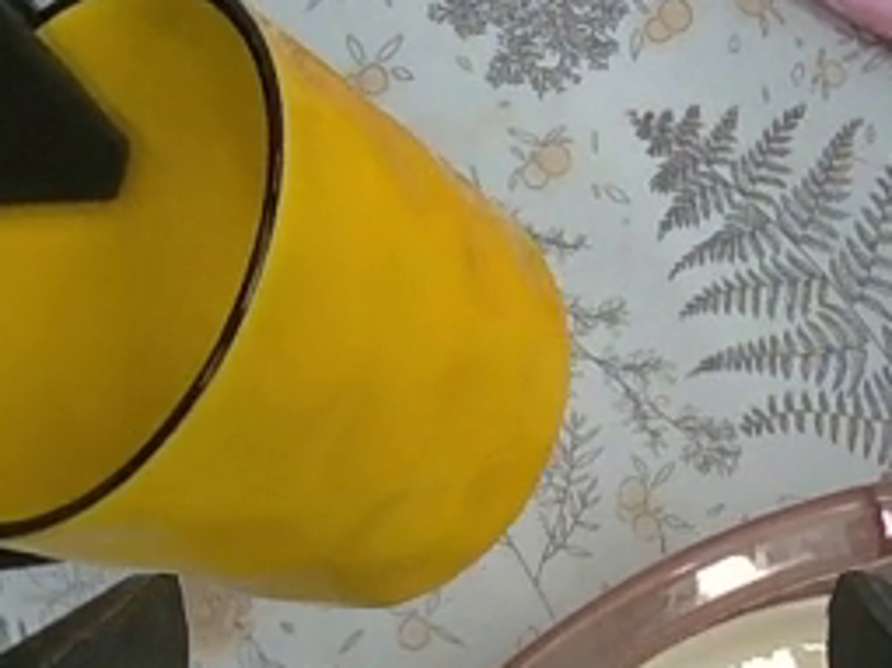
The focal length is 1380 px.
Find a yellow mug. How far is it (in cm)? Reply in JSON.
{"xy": [271, 375], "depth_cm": 17.9}
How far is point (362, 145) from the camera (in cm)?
19.8
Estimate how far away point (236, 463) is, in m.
0.184
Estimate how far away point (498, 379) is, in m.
0.221
